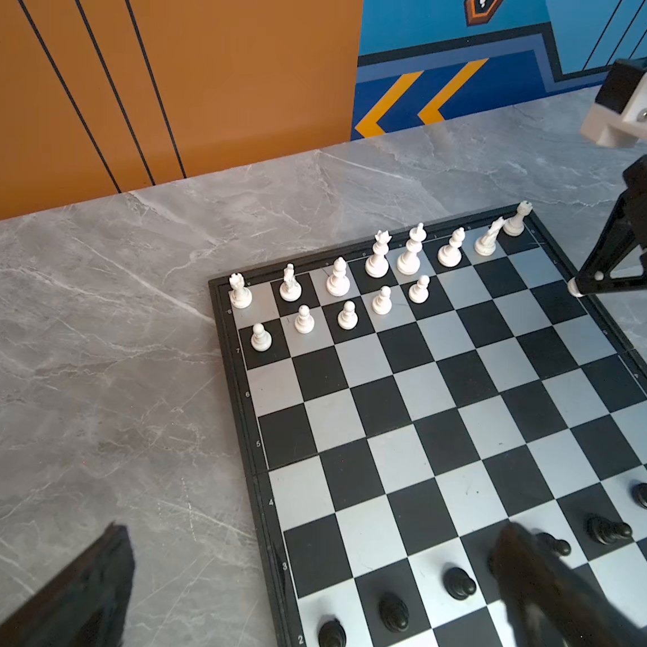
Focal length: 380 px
A gripper heading camera-left to come level with the white pawn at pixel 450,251 halts here. Which error is this, stopped short or overshot? -> overshot
To slide the board at pixel 443,422 away from the centre of the photo, which side of it should you push on, right or left? -> left
